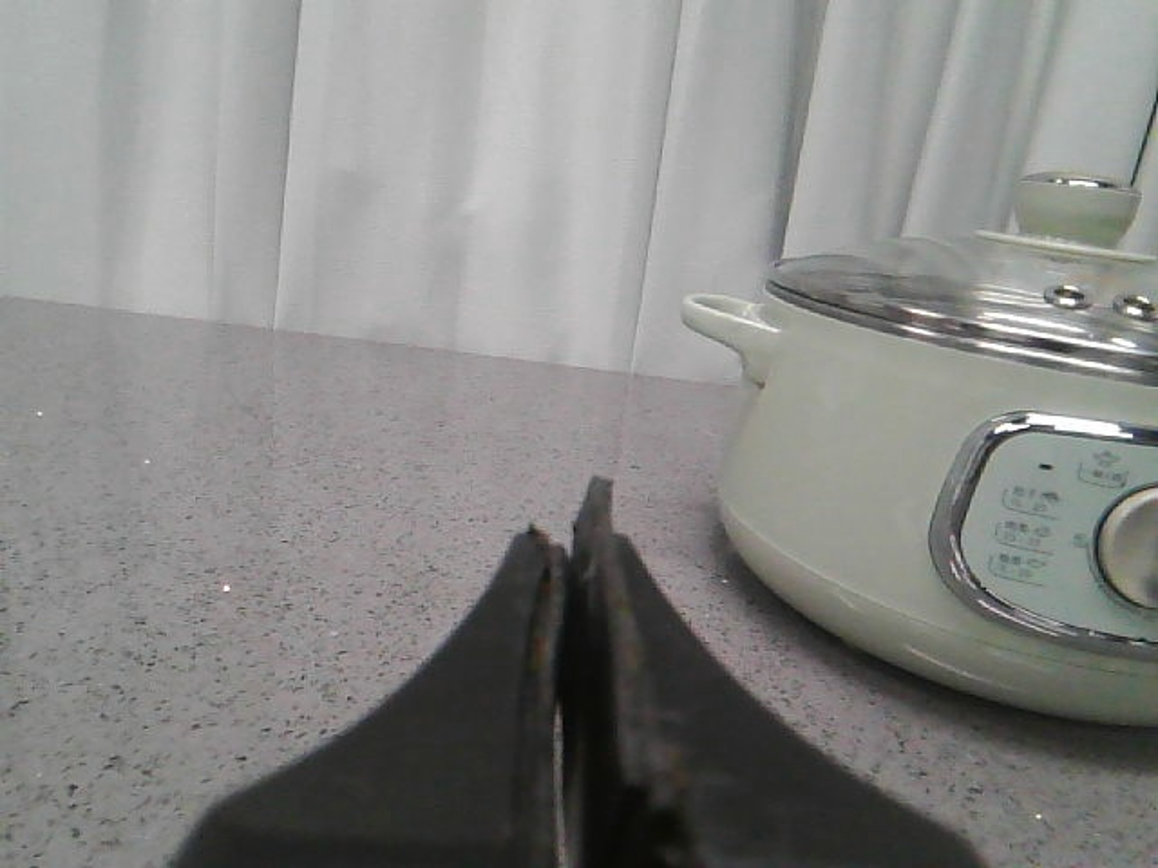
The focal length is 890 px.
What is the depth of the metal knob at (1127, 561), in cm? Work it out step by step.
True size ≈ 3.2 cm
Endpoints: (1127, 496), (1127, 597)
Apparent size = 597 - 496 = 101 px
Distance from the camera = focal length · true size / apparent size = 890 · 3.2 / 101 = 28.2 cm
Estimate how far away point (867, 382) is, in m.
0.32
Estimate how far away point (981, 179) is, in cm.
76.8
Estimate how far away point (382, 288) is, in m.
0.78
